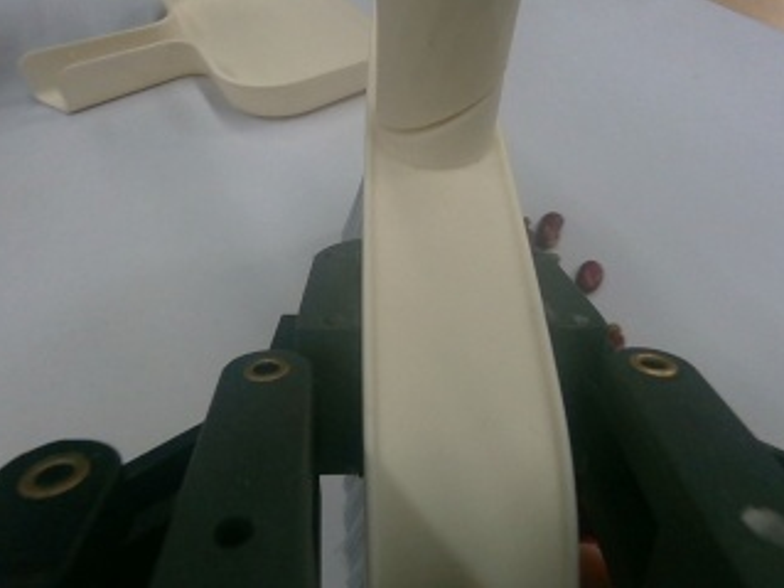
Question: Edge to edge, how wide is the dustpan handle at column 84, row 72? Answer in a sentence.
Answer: The dustpan handle at column 84, row 72 has a width of 31 mm.

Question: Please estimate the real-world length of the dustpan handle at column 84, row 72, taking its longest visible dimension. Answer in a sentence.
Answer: The span of the dustpan handle at column 84, row 72 along its longest direction is 84 mm.

